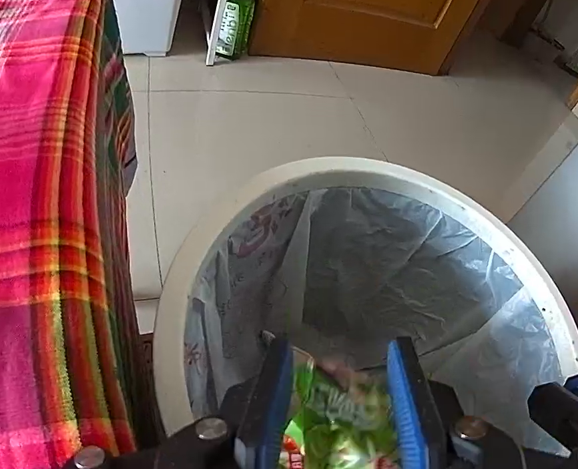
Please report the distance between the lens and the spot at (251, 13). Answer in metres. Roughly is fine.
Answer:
About 1.07 metres.
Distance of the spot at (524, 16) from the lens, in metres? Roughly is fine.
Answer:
About 2.13 metres.
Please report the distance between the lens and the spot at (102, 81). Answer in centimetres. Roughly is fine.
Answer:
About 23 centimetres.
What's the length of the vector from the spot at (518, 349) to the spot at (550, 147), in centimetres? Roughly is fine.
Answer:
About 164 centimetres.
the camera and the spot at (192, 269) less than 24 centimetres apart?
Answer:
Yes.
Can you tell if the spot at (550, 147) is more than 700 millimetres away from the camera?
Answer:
Yes.
